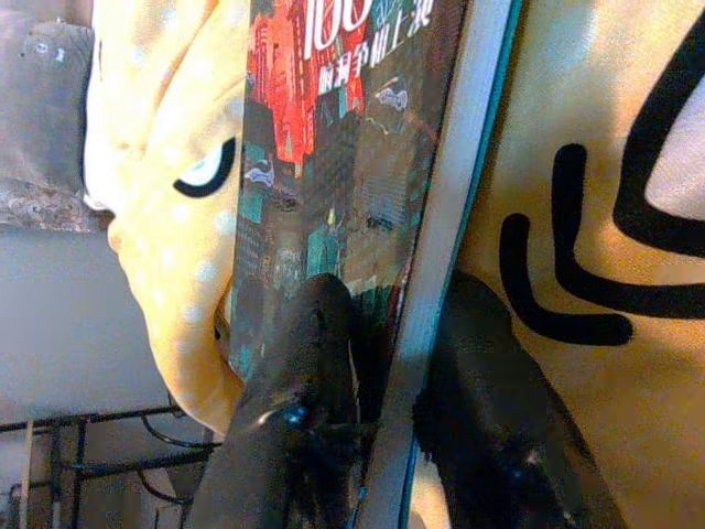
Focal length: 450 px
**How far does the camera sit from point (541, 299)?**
89 millimeters

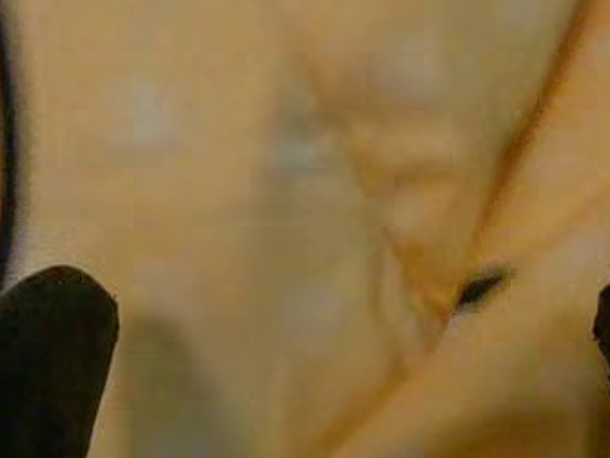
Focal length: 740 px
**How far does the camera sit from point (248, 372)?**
128 millimeters

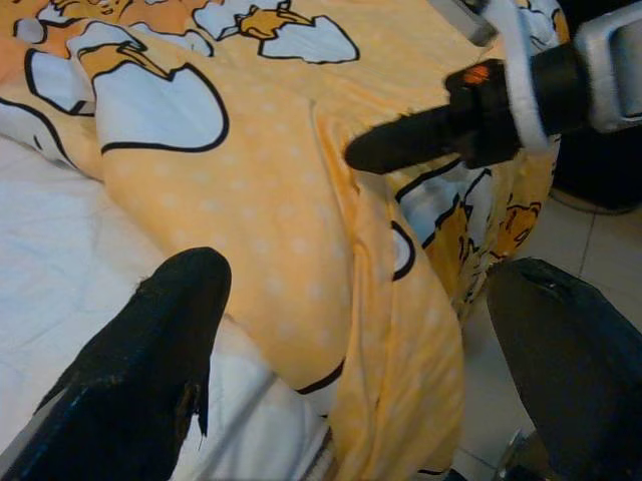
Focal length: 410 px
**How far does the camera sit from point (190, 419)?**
77 millimeters

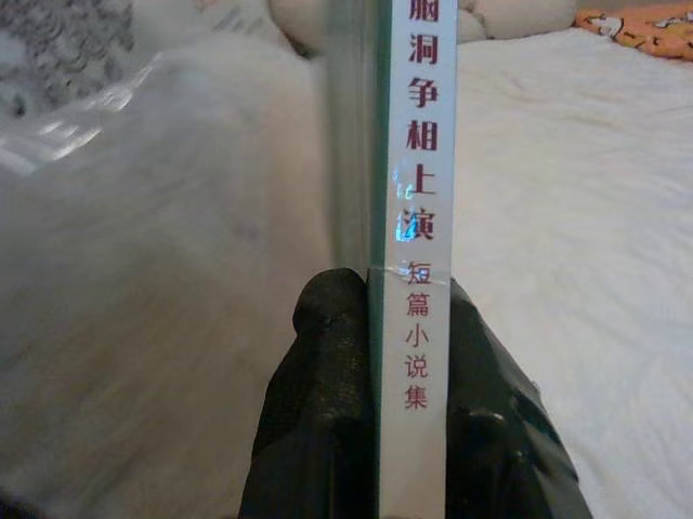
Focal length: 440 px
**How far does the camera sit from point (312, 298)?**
80 millimeters

